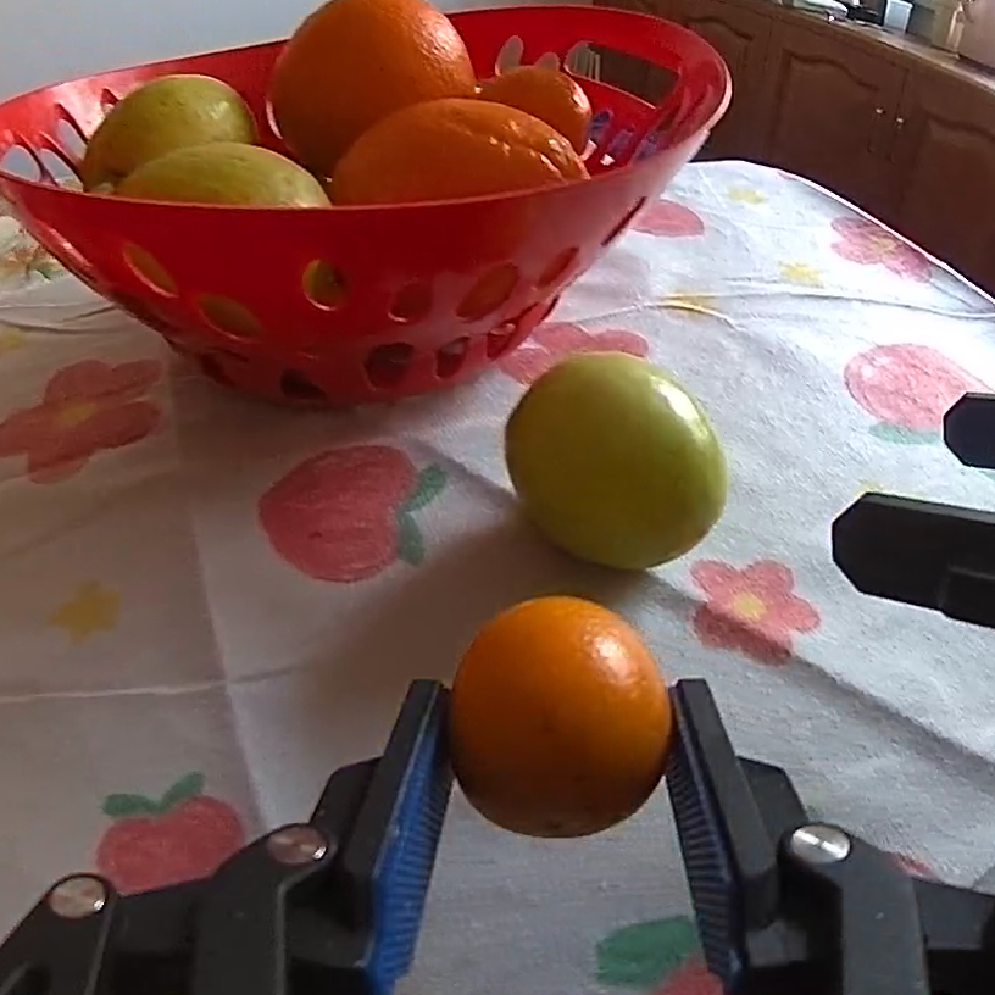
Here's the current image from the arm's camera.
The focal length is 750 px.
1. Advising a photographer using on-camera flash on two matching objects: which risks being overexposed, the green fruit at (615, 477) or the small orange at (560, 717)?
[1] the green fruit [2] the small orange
2
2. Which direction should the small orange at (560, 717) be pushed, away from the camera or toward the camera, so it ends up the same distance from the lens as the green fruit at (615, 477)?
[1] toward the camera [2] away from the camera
2
